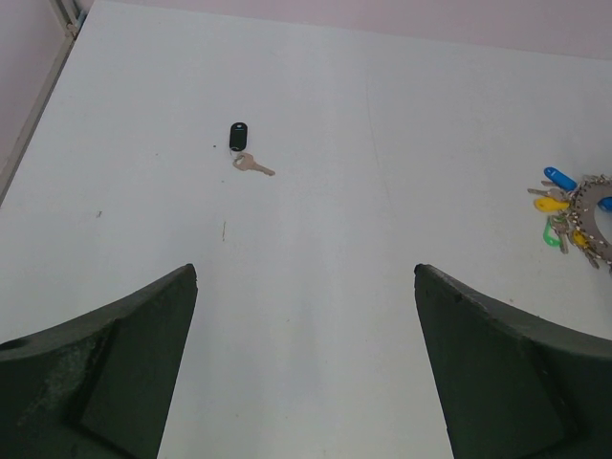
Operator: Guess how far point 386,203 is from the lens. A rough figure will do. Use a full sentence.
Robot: The range from the camera to point 386,203 is 467 mm.
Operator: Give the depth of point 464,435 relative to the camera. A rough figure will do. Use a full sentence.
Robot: Point 464,435 is at a depth of 107 mm.
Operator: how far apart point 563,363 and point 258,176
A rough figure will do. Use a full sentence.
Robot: The estimated distance from point 258,176 to point 563,363 is 423 mm.
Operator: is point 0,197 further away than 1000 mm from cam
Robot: No.
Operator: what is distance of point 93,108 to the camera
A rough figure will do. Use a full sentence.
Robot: The camera depth at point 93,108 is 483 mm.
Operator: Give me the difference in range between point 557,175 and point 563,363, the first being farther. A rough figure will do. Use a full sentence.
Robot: Compared with point 563,363, point 557,175 is farther from the lens by 447 mm.
